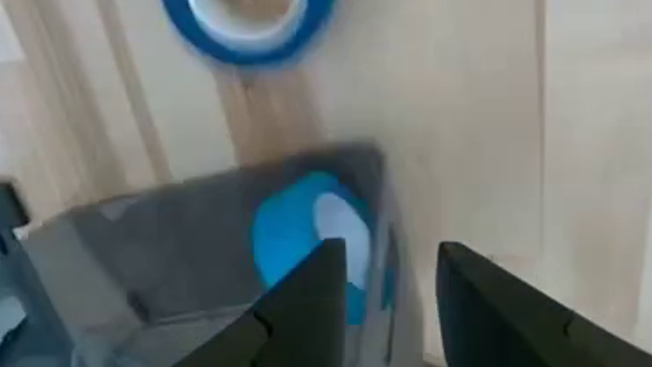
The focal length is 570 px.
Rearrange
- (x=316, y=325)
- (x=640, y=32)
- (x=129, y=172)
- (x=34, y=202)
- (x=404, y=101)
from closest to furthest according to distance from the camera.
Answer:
(x=316, y=325)
(x=640, y=32)
(x=404, y=101)
(x=129, y=172)
(x=34, y=202)

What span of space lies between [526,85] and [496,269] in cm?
15.0

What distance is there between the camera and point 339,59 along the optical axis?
231 millimetres

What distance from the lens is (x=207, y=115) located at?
0.257 m

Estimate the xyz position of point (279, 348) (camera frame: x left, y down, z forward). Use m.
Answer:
(0.005, 0.019, 0.066)

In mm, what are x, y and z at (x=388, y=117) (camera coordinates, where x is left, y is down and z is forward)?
(-26, -28, 240)

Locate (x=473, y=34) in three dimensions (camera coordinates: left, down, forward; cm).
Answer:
(-5.6, -5.6, 21.5)

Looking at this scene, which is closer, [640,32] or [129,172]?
[640,32]

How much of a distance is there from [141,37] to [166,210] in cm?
8.9

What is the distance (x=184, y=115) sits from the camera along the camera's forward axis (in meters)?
0.259

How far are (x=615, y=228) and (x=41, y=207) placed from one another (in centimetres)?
28.2

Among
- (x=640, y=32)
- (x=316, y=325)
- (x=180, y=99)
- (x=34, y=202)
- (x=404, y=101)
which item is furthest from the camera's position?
(x=34, y=202)

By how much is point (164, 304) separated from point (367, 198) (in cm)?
14.1

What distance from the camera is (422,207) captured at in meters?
0.260

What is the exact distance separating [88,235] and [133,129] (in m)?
0.077

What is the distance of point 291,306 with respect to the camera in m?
0.077

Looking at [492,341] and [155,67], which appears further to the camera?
[155,67]

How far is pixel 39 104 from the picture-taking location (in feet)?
0.891

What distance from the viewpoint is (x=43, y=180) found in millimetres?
296

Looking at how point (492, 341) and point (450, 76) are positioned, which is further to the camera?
point (450, 76)

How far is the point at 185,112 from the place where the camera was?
25.8 cm

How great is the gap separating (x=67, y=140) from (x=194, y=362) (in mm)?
245

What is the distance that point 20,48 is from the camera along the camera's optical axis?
25.7 cm
